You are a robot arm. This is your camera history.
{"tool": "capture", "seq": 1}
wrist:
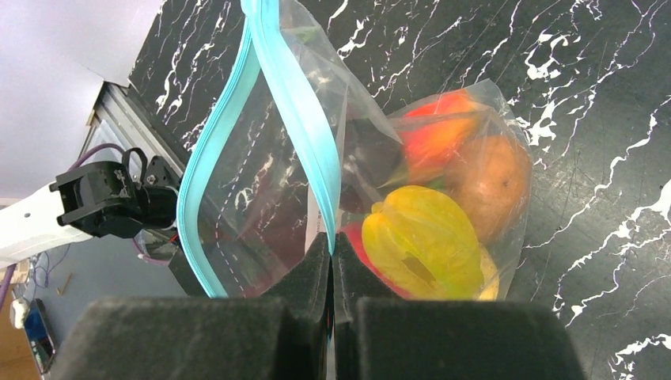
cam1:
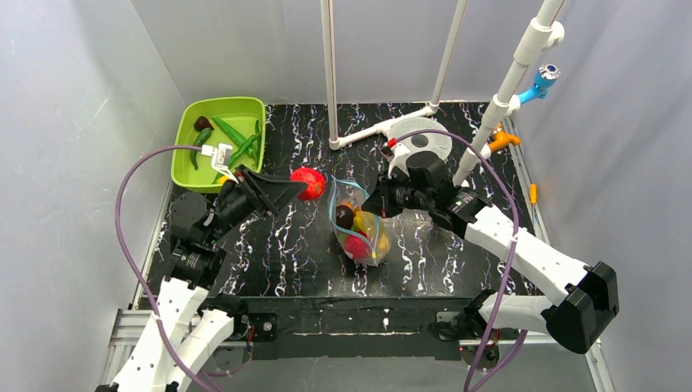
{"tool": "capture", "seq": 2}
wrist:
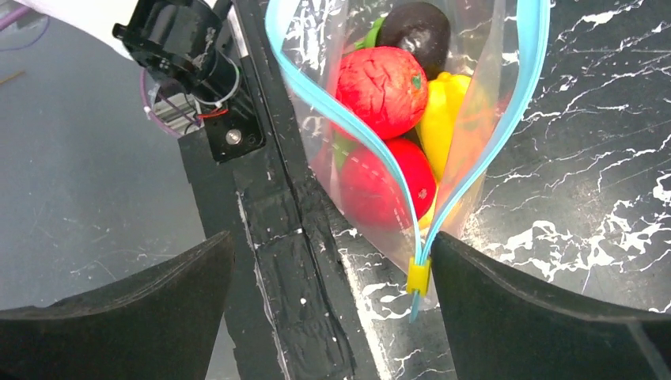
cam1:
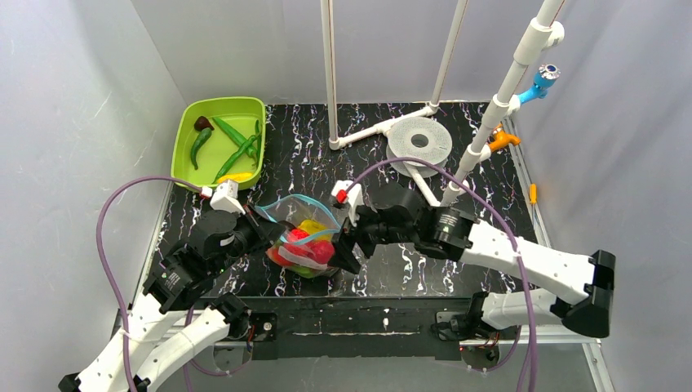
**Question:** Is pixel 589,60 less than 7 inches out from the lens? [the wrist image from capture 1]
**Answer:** no

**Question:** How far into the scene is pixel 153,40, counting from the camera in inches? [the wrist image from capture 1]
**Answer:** By my estimate, pixel 153,40 is 23.1 inches from the camera.

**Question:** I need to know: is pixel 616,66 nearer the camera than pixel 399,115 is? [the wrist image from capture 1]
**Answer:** yes

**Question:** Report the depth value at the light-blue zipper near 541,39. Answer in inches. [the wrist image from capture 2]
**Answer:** The light-blue zipper near 541,39 sits 5.0 inches from the camera.

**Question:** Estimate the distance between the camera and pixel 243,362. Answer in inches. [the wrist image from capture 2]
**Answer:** Seen from the camera, pixel 243,362 lies at a depth of 15.0 inches.

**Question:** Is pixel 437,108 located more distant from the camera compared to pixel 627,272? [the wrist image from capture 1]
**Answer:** yes

